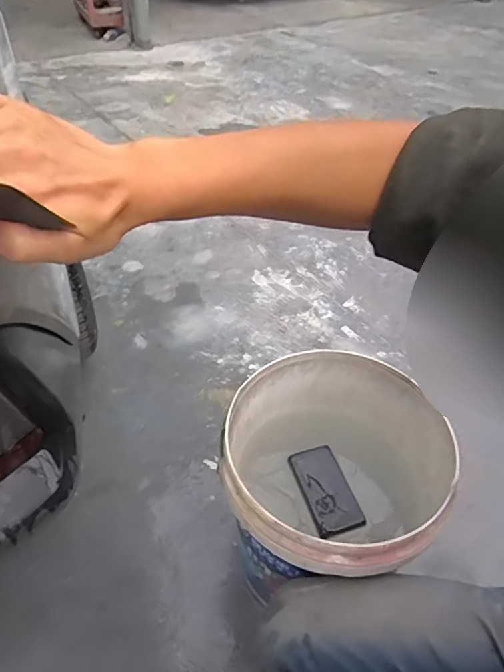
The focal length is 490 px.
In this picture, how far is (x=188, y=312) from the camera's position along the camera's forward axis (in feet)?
4.431

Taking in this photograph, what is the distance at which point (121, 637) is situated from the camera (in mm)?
794

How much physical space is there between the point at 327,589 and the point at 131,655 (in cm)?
41.0

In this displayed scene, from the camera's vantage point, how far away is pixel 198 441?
1059mm

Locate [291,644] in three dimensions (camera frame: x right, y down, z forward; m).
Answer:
(0.042, 0.335, 0.530)

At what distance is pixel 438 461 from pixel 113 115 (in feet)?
7.195

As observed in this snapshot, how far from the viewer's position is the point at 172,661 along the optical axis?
0.775 metres

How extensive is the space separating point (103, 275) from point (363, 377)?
0.966 metres

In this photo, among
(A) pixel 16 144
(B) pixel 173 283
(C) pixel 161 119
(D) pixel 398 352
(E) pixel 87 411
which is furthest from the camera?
(C) pixel 161 119

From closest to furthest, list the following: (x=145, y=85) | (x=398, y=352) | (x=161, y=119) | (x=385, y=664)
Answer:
(x=385, y=664), (x=398, y=352), (x=161, y=119), (x=145, y=85)

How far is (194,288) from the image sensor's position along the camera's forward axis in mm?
1405

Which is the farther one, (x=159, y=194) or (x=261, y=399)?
(x=261, y=399)

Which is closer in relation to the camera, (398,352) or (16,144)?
(16,144)

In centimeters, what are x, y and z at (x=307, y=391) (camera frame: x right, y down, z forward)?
(9.3, 9.3, 82.3)

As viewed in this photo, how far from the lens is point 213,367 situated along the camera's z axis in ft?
3.981

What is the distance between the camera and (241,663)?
0.774 metres

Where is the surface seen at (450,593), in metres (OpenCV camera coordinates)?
(0.223, 0.289, 0.548)

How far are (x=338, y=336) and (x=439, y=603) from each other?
2.713 feet

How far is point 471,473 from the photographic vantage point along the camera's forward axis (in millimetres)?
1082

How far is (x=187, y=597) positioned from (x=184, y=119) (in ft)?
7.026

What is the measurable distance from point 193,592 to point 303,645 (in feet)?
1.188

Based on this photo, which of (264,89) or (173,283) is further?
(264,89)

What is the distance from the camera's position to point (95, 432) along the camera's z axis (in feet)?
3.487
